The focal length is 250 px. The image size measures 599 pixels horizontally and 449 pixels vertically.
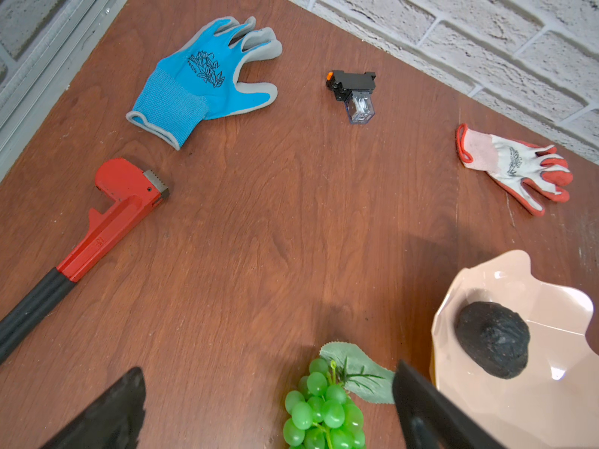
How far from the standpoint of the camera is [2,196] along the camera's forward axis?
0.206m

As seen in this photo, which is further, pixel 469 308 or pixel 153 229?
pixel 469 308

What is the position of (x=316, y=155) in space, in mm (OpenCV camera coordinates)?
(20, -86, 344)

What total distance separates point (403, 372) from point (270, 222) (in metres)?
0.218

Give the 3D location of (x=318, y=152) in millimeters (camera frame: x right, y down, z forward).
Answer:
(23, -91, 347)

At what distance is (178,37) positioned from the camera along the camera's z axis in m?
0.322

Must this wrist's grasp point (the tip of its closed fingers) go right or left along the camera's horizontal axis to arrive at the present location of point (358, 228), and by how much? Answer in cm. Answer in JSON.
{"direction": "right", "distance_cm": 8.4}

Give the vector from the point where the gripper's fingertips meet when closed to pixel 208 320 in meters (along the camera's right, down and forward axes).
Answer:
(-0.080, 0.037, 0.147)

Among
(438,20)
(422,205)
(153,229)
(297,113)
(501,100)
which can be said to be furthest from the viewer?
(501,100)

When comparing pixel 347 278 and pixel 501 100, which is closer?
pixel 347 278

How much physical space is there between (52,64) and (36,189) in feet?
0.591

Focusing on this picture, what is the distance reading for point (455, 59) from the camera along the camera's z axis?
18.28 inches

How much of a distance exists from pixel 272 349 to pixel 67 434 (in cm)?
21.4

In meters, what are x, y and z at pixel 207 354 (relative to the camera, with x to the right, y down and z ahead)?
(-0.089, 0.118, 0.231)

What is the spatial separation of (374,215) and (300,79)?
0.214m

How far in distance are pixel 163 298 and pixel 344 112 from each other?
335mm

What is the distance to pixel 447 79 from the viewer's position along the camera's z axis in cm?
49.1

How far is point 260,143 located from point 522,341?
347 mm

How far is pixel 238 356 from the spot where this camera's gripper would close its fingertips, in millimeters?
170

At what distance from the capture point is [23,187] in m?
0.214

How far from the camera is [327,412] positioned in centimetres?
21.0

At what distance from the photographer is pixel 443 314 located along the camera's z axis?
29.9 centimetres

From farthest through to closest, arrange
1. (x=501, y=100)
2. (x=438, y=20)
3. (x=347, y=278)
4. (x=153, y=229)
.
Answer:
(x=501, y=100) > (x=438, y=20) > (x=347, y=278) > (x=153, y=229)

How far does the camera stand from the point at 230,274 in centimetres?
26.0

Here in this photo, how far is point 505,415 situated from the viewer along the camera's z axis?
31.5 cm

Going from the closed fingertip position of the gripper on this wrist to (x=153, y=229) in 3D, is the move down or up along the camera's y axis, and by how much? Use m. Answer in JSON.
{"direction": "up", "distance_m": 0.048}
